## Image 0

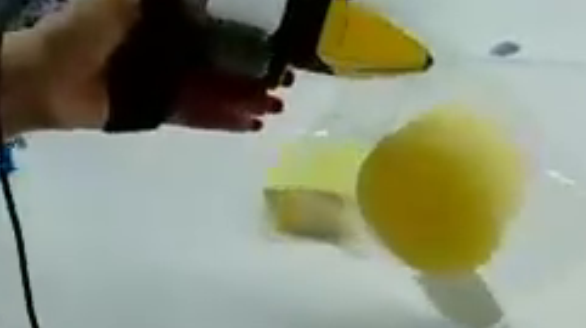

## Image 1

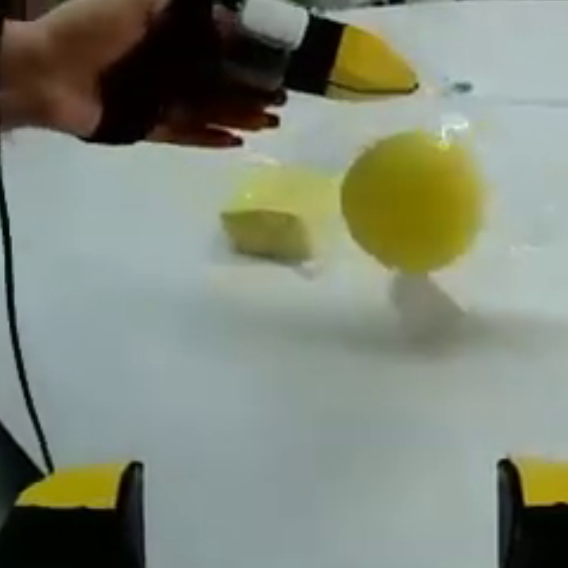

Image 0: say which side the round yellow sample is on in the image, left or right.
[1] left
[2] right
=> [2]
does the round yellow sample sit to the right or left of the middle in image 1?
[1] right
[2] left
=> [1]
